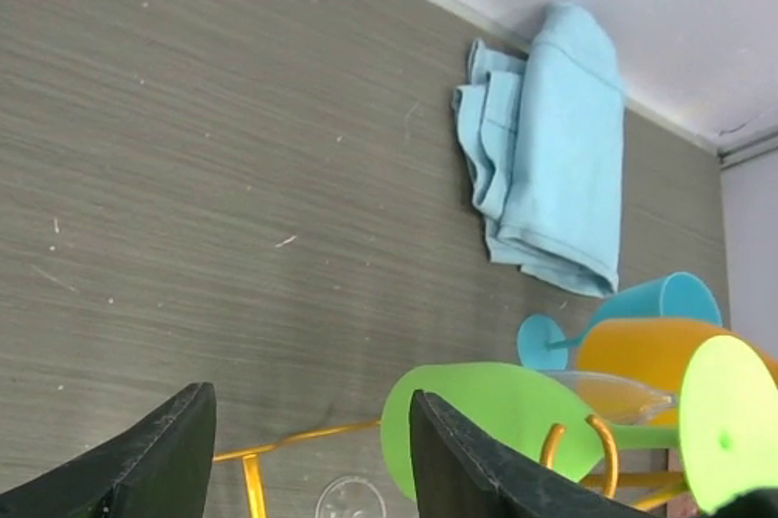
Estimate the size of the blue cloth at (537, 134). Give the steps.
Physical size: about 27.2 cm
Opposite edges: (534, 275), (540, 31)
Size in pixels = sqrt((540 - 534)^2 + (275 - 31)^2) = 244 px
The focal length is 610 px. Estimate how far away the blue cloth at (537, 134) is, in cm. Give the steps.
Depth = focal length * physical size / size in pixels = 610 * 27.2 / 244 = 68.0 cm
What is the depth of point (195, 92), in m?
0.516
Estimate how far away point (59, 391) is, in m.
0.427
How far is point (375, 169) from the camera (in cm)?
59.3
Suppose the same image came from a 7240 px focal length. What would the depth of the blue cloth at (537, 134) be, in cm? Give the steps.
Depth = focal length * physical size / size in pixels = 7240 * 27.2 / 244 = 807.1 cm
